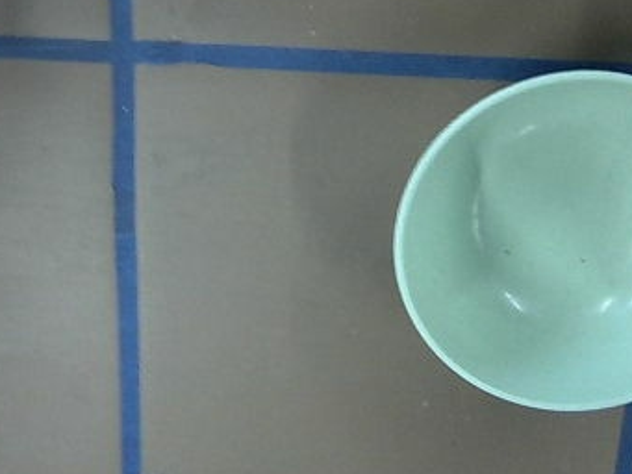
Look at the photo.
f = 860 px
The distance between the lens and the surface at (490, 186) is 14.2 inches.
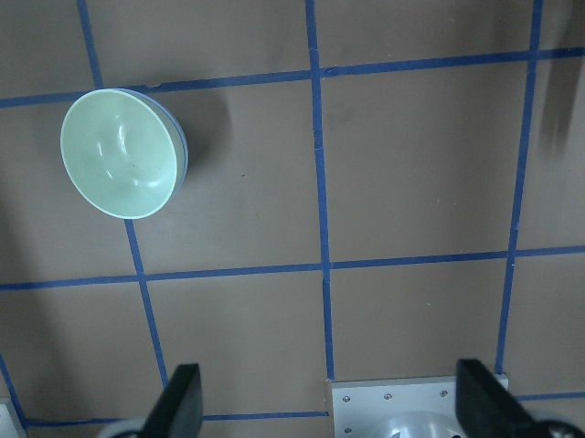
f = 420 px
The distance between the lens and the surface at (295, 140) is 19.5 inches.
